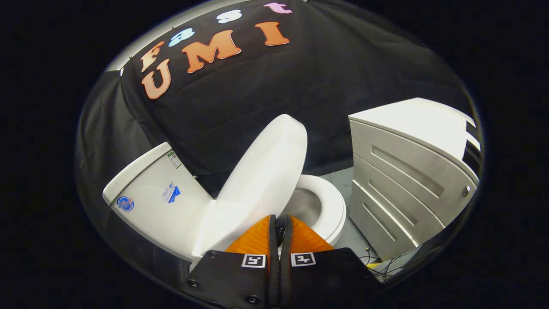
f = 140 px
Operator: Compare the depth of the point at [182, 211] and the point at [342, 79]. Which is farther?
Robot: the point at [342, 79]
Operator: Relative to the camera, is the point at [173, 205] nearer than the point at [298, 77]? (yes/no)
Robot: yes
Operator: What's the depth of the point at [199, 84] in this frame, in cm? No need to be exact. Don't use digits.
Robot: seventy-one centimetres
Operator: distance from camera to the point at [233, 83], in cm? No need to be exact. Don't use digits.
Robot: seventy-four centimetres
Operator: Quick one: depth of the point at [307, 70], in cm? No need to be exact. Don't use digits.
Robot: seventy centimetres
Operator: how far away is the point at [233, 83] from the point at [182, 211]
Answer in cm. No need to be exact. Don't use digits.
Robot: eighty-five centimetres
